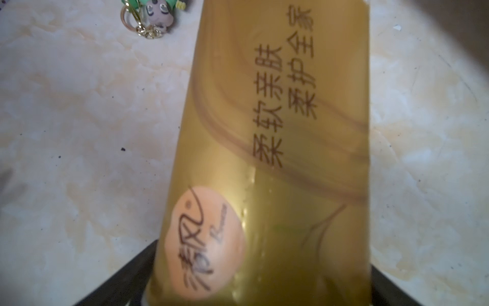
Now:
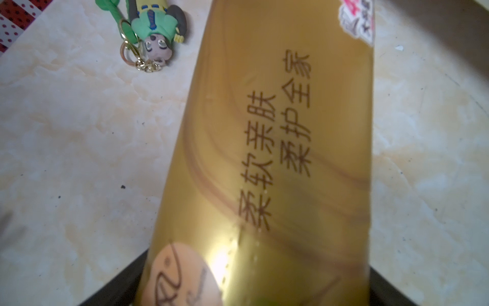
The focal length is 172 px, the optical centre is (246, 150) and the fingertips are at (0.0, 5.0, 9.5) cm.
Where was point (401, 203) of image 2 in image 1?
[388, 174]
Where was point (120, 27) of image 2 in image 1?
out of view
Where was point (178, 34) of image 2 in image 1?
[180, 1]
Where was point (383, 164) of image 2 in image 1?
[374, 137]
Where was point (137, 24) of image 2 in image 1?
out of view
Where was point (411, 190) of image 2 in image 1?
[398, 162]
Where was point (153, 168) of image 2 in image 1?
[152, 133]
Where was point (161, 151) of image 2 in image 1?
[161, 117]
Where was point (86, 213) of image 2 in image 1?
[87, 173]
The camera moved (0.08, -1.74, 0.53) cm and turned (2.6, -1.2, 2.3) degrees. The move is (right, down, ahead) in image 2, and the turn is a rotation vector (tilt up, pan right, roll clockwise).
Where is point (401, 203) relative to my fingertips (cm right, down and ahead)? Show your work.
Match in image 1: (388, 174)
Lens distortion: small
Corrected for the turn = (388, 174) rotated by (-2.6, 1.2, -2.3) degrees = (396, 177)
Disparity in y = 177 - 203 = -26 px
Pixels from centre = 177 - 150 = 27 px
Depth = (focal length * move down - pixels from centre * move ahead) / disparity = (172 * (-1.74) - 27 * 0.53) / (-26) = (-299.28 - 14.31) / (-26) = -313.59 / (-26) = 12.1 cm
Right of the camera ~ 11.0 cm
Down from the camera ~ 3.5 cm
From the fingertips = (right, down, depth) - fingertips = (11.0, 3.5, 12.1) - (0.0, 5.0, 9.5) = (11.0, -1.5, 2.6) cm
Between the fingers? no
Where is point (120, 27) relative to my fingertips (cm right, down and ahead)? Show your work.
Match in image 1: out of view, so can't triangulate
Depth ~ 14.5 cm
Right of the camera ~ -10.7 cm
Down from the camera ~ -9.8 cm
From the fingertips = (right, down, depth) - fingertips = (-10.7, -9.8, 14.5) - (0.0, 5.0, 9.5) = (-10.7, -14.8, 5.0) cm
Between the fingers? no
